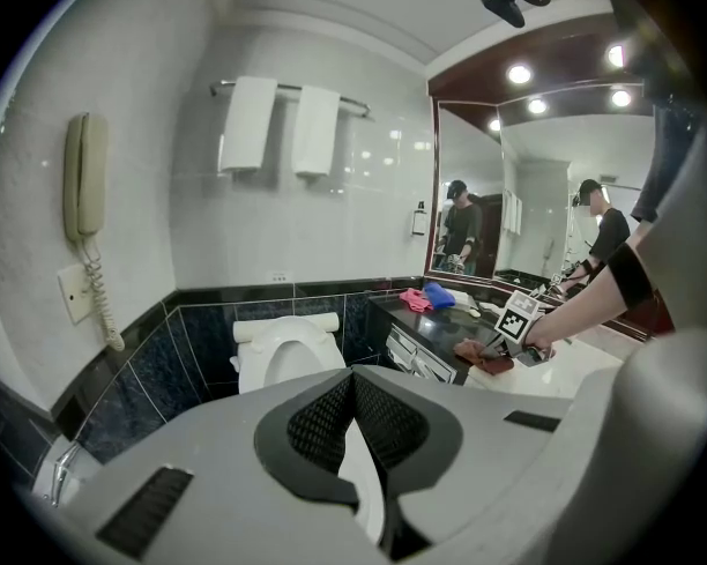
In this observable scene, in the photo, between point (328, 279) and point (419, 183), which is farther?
point (419, 183)

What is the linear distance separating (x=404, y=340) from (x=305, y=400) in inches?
24.37

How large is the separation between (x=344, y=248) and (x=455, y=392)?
687 millimetres

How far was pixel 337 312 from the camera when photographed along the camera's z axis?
0.79 meters

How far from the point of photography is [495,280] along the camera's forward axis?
811 mm

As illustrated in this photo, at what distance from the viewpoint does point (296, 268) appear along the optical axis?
2.165 ft

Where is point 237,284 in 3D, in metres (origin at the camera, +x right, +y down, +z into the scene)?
(-0.431, 0.010, 0.578)

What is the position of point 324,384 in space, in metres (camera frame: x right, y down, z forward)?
(-0.016, 0.056, 0.087)

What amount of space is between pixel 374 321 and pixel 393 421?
759 millimetres

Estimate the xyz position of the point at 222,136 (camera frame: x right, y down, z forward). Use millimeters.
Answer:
(-449, -501, 403)

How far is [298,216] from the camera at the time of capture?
60.8 centimetres

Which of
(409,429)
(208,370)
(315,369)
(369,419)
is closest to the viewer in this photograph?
(409,429)

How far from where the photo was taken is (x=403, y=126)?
0.67m

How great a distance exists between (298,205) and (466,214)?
0.85 m

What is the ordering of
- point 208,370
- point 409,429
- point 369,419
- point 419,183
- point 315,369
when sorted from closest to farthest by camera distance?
1. point 409,429
2. point 369,419
3. point 315,369
4. point 208,370
5. point 419,183

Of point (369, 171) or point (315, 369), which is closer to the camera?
point (315, 369)

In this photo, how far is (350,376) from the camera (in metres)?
0.10

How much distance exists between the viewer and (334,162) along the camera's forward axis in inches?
23.59

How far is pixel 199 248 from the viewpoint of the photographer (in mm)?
486

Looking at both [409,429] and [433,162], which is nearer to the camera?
[409,429]

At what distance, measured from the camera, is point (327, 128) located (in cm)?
47.4

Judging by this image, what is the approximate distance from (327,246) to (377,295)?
348 mm

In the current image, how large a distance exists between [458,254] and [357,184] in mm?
658
